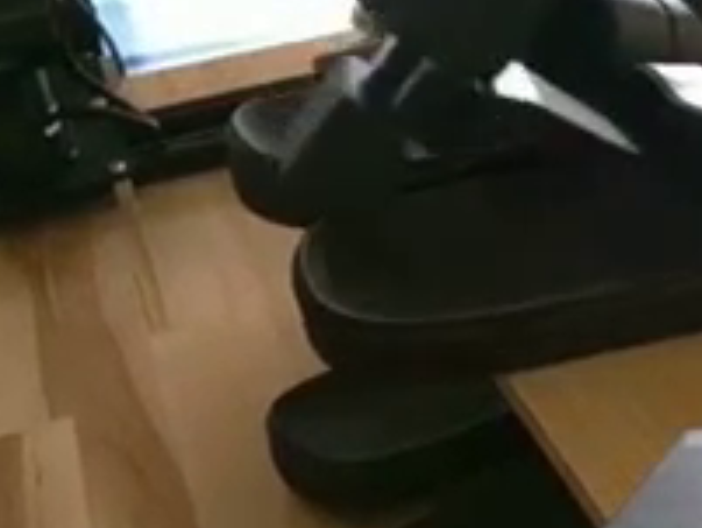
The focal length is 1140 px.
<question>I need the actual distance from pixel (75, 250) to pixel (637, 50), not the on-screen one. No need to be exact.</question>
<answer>~46 centimeters</answer>
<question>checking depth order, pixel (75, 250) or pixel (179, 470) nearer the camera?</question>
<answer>Pixel (179, 470)</answer>
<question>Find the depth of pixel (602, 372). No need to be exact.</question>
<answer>~35 centimeters</answer>
